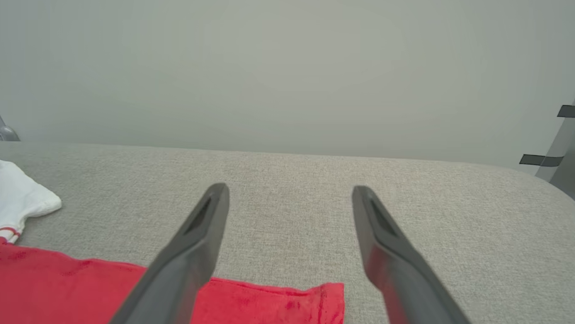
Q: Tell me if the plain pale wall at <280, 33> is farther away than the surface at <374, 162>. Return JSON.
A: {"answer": true}
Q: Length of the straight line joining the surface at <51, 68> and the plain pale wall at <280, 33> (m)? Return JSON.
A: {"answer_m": 0.496}
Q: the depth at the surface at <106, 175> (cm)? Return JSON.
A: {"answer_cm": 35.0}
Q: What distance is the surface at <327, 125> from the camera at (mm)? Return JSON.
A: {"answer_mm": 579}
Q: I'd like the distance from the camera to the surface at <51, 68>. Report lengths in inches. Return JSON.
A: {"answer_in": 24.5}
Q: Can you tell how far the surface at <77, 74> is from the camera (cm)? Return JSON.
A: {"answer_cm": 61.8}
